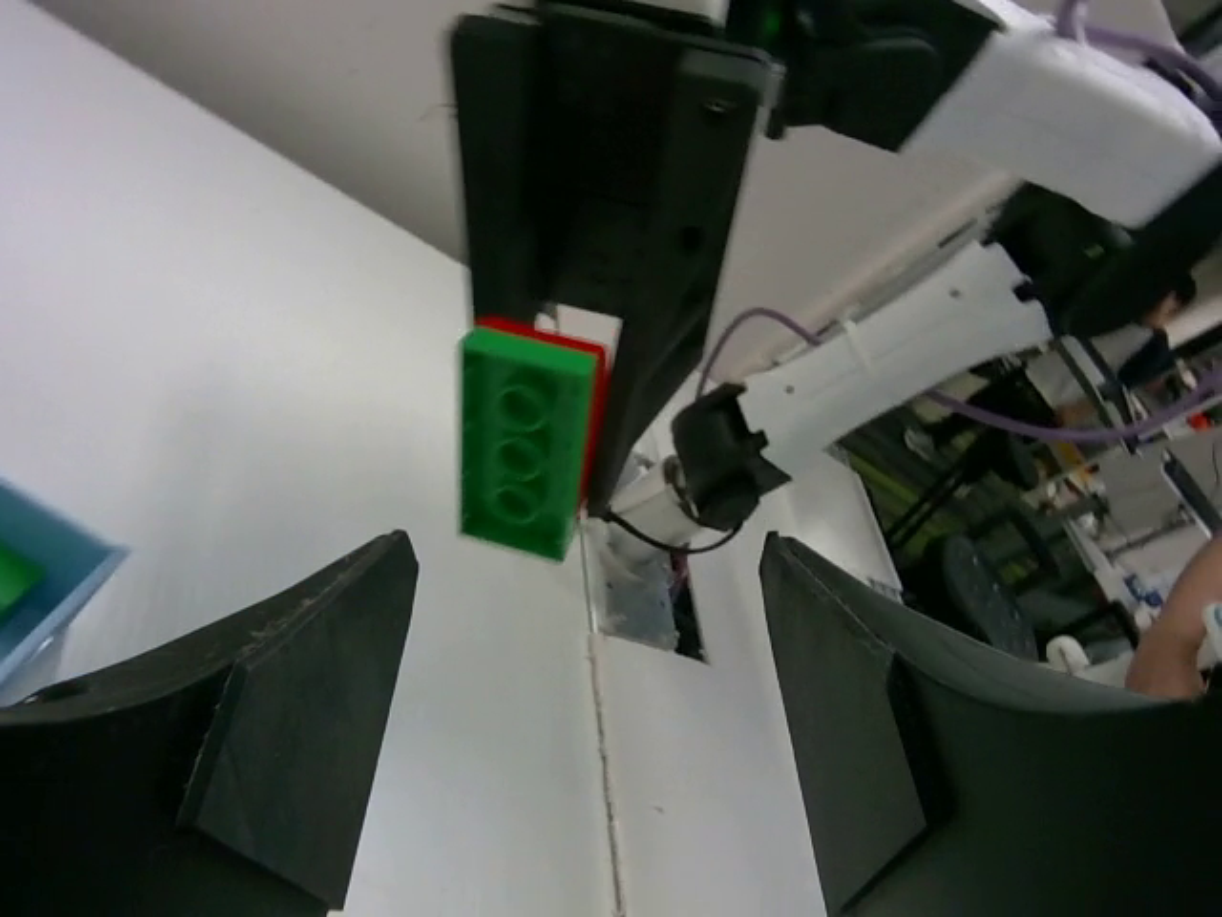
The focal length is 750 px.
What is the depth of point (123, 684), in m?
0.077
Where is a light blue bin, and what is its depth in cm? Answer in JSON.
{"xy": [79, 562], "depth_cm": 28.6}
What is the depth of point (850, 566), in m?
0.947
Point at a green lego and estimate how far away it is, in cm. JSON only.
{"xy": [527, 390], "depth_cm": 17.6}
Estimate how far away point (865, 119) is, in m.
0.283
